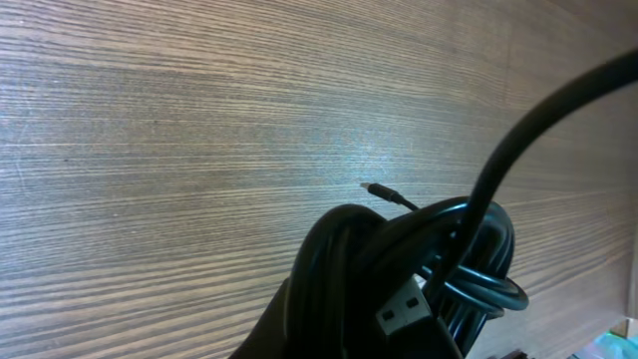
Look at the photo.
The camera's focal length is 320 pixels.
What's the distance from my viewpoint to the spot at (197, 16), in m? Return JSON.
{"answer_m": 0.211}
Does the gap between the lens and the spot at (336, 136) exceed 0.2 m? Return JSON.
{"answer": true}
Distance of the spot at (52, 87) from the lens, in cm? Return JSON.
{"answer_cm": 17.8}
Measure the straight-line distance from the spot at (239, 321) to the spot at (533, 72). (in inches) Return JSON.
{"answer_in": 17.6}
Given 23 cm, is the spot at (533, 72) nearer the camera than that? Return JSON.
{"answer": false}
